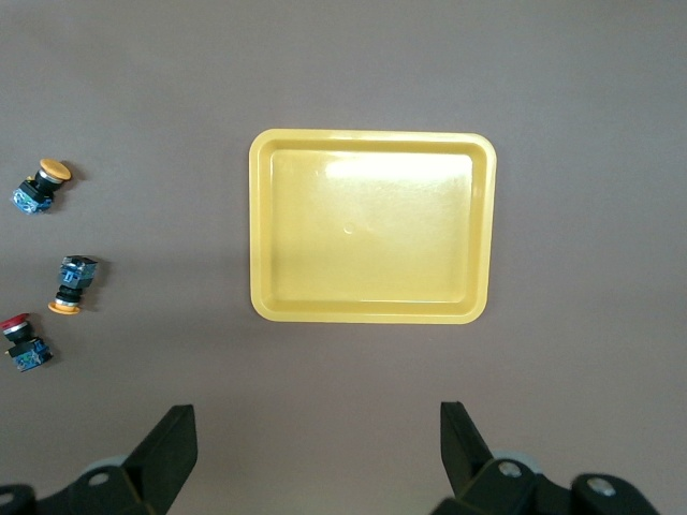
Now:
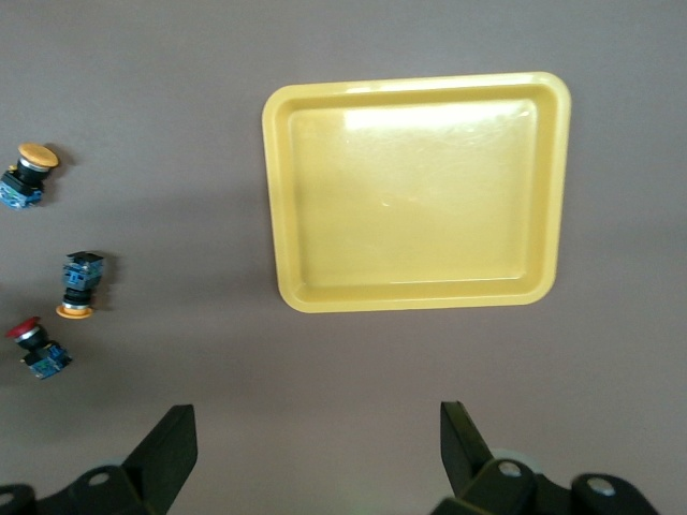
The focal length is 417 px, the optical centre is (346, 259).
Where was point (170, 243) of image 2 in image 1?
[159, 252]
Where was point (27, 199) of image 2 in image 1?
[38, 205]
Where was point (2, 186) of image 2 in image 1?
[19, 192]
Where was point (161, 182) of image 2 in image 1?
[158, 200]
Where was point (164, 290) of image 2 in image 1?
[148, 294]
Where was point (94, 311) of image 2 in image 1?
[81, 310]
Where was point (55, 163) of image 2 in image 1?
[68, 177]
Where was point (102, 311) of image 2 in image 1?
[88, 311]
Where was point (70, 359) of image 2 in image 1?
[51, 356]
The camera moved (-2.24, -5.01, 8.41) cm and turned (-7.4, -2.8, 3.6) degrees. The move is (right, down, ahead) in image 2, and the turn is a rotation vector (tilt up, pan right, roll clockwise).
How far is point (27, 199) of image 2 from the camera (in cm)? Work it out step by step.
In image 1: (38, 205)
Lens distortion: small
With the camera's turn undone = (38, 205) rotated by (7.4, 2.8, -3.6) degrees = (58, 171)
Disparity in x = 58 − 27 = 31 px
Pixels from centre = 58 − 346 = -288 px
Depth = (focal length × move right − pixels from centre × move ahead) ÷ disparity = (417 × (-2.24) − (-288) × 8.41) ÷ 31 = (-934.08 − (-2422.08)) ÷ 31 = 1488 ÷ 31 = 48.0 cm
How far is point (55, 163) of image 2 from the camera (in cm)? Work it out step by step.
In image 1: (68, 177)
Lens distortion: small
With the camera's turn undone = (68, 177) rotated by (7.4, 2.8, -3.6) degrees = (82, 140)
Disparity in x = 82 − 55 = 27 px
Pixels from centre = 82 − 346 = -264 px
Depth = (focal length × move right − pixels from centre × move ahead) ÷ disparity = (417 × (-2.24) − (-264) × 8.41) ÷ 27 = (-934.08 − (-2220.24)) ÷ 27 = 1286.16 ÷ 27 = 47.6 cm
